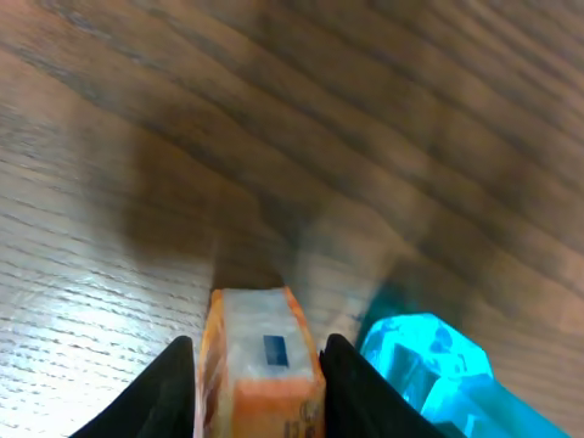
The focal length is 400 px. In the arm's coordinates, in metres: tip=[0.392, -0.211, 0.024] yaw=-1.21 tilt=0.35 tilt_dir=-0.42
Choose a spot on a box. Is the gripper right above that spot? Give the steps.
Box: pixel (267, 364)
Where the gripper would land: (247, 359)
Gap right in the image ≈ -0.001 m
Gap up in the image ≈ 0.009 m
Image right, in the arm's axes = (cos(yaw), sin(yaw)) = (cos(-1.21), sin(-1.21)) = (0.353, -0.936)
Image up, in the arm's axes = (-sin(yaw), cos(yaw)) = (0.936, 0.353)
Move = gap right × image right + gap up × image up = -0.001 × (0.353, -0.936) + 0.009 × (0.936, 0.353) = (0.008, 0.004) m
Target = tip + move = (0.392, -0.211) + (0.008, 0.004) = (0.400, -0.207) m
Distance to move = √(0.008² + 0.004²) = 0.009 m
Lined up (within 0.02 m)? 0.009 < 0.02, so yes
